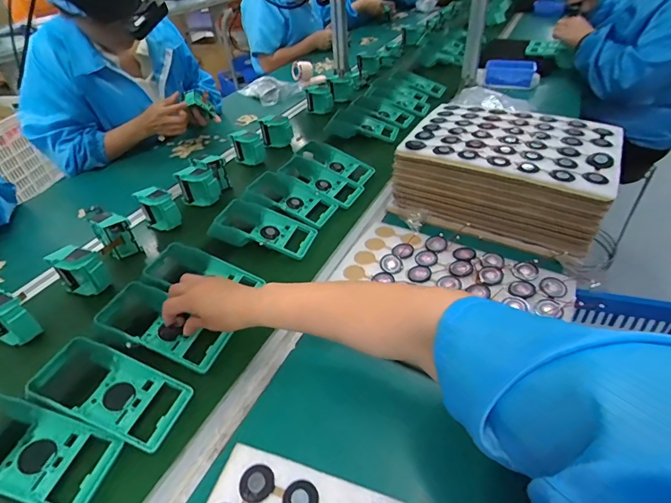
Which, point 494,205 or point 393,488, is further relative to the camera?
point 494,205

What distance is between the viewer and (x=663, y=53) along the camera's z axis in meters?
1.17

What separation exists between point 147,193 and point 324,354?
475 mm

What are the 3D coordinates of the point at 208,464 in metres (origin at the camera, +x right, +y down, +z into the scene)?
(-0.136, 0.228, 0.409)

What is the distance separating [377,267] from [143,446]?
38.4 centimetres

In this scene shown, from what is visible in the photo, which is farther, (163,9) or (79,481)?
(163,9)

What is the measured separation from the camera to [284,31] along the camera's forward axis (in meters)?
1.69

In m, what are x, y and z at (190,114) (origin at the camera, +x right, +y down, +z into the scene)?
(-0.377, -0.358, 0.986)

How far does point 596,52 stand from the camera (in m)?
1.03

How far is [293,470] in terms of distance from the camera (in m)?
0.39

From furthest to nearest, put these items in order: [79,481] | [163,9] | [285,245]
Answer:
1. [163,9]
2. [285,245]
3. [79,481]

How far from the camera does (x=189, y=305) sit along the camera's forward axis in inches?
18.38

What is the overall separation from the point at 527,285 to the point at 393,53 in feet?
4.49

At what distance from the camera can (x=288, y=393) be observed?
0.48 m

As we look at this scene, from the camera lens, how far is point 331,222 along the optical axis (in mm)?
782

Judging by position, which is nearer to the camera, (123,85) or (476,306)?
(476,306)

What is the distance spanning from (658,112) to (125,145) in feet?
5.26

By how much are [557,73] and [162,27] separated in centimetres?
118.6

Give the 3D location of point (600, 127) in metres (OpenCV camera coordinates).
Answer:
(0.473, -0.222, 0.689)

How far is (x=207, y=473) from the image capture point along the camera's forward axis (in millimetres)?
405

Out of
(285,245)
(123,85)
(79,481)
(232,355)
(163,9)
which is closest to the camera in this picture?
(79,481)

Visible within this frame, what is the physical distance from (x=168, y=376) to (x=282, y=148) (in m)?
0.69

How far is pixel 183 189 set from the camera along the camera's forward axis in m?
0.81
